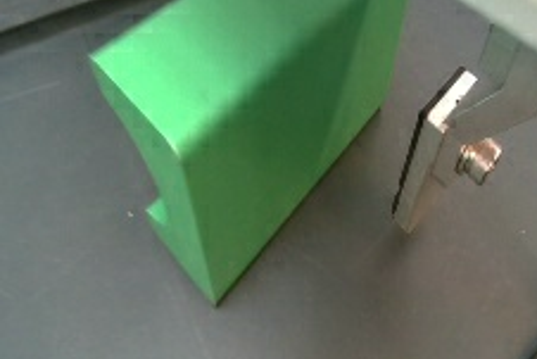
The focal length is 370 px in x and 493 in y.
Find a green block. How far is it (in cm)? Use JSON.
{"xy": [238, 96], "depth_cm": 8.6}
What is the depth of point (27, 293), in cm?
12.3
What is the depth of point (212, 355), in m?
0.116
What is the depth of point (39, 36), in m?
0.182
